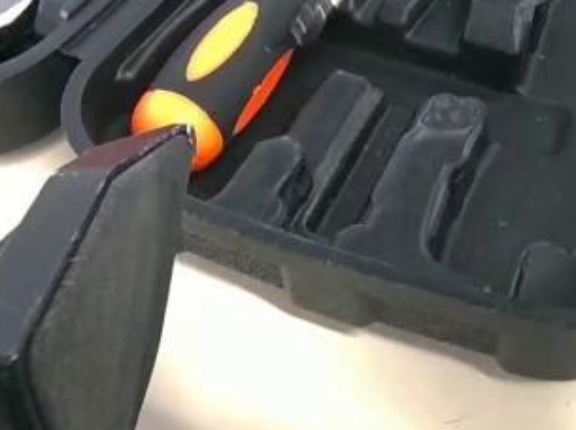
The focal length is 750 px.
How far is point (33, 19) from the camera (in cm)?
19.4
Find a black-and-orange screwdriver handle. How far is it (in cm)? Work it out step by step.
Position in the image: (214, 83)
Opposite edges: (207, 20), (283, 73)
Size in the image = √((283 − 207)² + (73 − 20)²) = 93 px
True size ≈ 2.2 cm
Distance from the camera = focal length × true size ÷ size in the image = 750 × 2.2 ÷ 93 = 17.7 cm
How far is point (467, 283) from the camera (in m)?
0.135
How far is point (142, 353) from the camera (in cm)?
8.2
